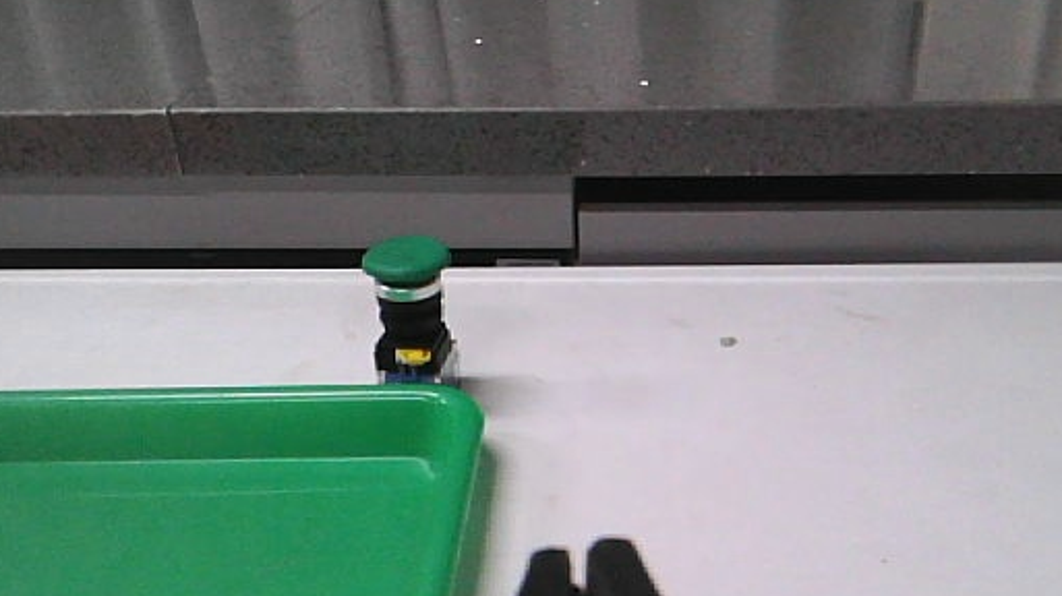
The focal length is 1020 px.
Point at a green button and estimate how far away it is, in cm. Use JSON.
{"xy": [413, 259], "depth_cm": 43.7}
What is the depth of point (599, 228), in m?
0.606
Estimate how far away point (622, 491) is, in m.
0.418
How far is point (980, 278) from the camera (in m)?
0.578
